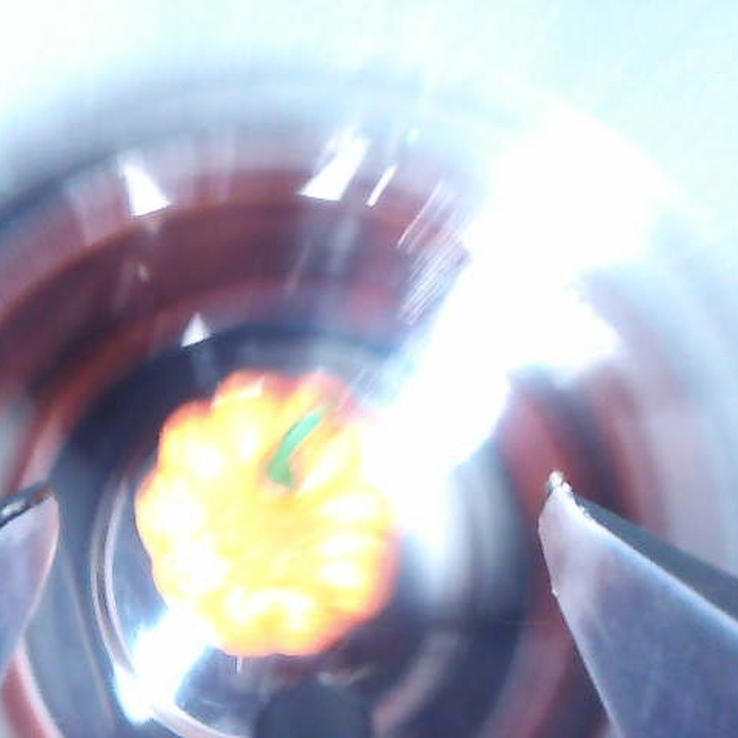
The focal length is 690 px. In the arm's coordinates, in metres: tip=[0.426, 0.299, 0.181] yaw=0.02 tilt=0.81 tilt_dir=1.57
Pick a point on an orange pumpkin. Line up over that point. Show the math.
Orange pumpkin: at (263, 521)
Going straight down, the gripper lands at: (293, 556)
Offset right in the picture: about -0.008 m
Offset up in the picture: about 0.009 m
Picture right, in the arm's axes = (cos(yaw), sin(yaw)) = (cos(0.02), sin(0.02)) = (1.000, 0.020)
Picture up, in the arm's axes = (-sin(yaw), cos(yaw)) = (-0.020, 1.000)
Move = offset right * picture right + offset up * picture up = -0.008 * (1.000, 0.020) + 0.009 * (-0.020, 1.000) = (-0.008, 0.009) m
New position = tip + move = (0.426, 0.299) + (-0.008, 0.009) = (0.418, 0.308) m
Length of the move = sqrt((-0.008)^2 + 0.009^2) = 0.012 m
Lined up to begin with (within 0.02 m)? 0.012 < 0.02, so yes
